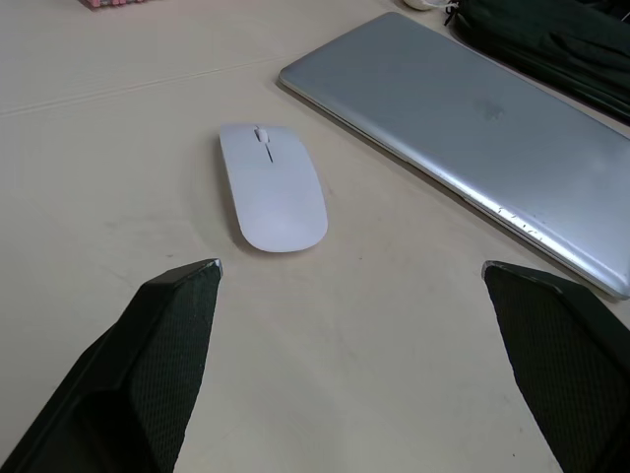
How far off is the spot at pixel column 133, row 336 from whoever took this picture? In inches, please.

It's about 2.5 in away.

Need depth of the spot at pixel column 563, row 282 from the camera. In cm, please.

Estimated at 7.7 cm.

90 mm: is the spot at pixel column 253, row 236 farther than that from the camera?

Yes

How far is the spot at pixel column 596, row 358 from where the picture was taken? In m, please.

0.062 m from the camera.

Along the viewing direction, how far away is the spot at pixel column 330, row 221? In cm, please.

Depth: 24.2 cm.

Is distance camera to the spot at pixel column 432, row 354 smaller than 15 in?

Yes

